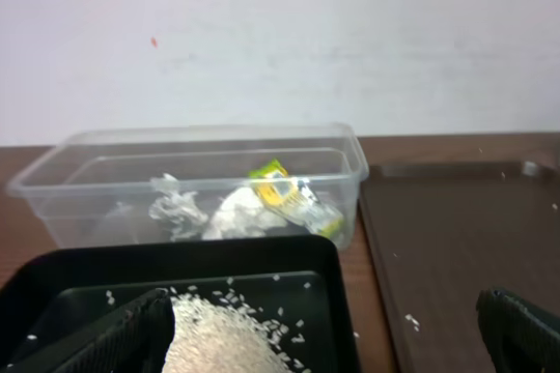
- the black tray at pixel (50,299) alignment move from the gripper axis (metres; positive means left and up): (+0.247, -0.152)
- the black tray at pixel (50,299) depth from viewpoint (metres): 0.301
